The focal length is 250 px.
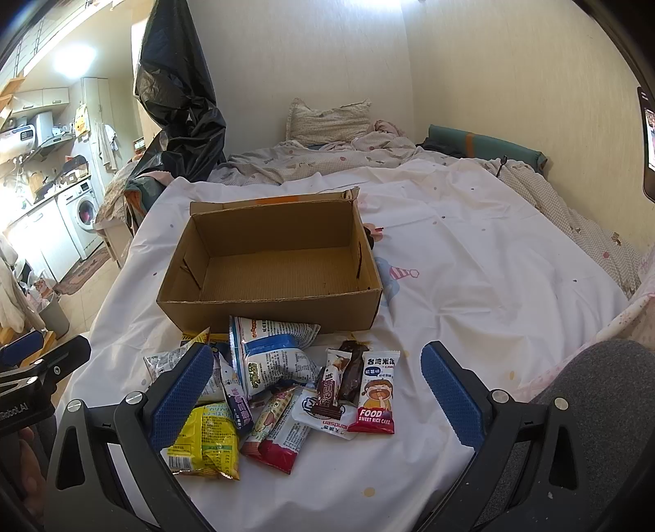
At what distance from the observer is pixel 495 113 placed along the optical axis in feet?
2.828

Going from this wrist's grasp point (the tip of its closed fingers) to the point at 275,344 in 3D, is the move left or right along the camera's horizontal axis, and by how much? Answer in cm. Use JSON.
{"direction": "left", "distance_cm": 4.6}

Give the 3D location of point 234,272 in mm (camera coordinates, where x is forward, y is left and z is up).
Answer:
(433, 146, 0)

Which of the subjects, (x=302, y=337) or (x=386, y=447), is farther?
(x=302, y=337)

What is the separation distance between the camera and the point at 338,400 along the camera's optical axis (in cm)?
23.8

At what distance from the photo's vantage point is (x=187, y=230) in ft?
1.206

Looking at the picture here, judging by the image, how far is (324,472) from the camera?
18.2cm

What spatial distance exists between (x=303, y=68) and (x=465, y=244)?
1.638 m

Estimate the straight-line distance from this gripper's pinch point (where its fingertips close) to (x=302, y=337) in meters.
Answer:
0.174

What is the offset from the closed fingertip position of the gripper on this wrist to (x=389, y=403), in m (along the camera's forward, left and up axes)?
(0.089, -0.070, -0.093)

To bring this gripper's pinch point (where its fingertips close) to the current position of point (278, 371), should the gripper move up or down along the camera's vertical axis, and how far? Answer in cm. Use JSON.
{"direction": "down", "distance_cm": 6.8}

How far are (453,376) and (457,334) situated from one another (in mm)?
260

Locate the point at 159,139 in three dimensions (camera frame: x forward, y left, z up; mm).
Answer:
(819, 680, 572)

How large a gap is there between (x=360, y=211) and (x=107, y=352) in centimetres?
64.7

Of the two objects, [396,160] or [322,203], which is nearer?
[322,203]

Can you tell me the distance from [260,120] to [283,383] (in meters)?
1.703

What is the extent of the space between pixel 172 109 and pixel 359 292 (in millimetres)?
1231

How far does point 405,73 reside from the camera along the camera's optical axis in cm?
137.2

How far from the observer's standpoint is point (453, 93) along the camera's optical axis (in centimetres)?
108.7

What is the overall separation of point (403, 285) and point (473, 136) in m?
1.189

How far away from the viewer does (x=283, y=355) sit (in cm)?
25.7

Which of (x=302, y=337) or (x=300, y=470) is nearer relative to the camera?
(x=300, y=470)

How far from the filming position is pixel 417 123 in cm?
155.1

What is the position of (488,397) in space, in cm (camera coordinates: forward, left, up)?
(6.1, -5.6, -4.1)

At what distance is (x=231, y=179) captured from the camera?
3.205 feet

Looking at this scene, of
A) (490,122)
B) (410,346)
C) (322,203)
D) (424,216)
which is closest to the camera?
(410,346)

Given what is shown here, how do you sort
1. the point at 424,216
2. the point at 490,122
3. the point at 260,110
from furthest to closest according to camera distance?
1. the point at 260,110
2. the point at 490,122
3. the point at 424,216
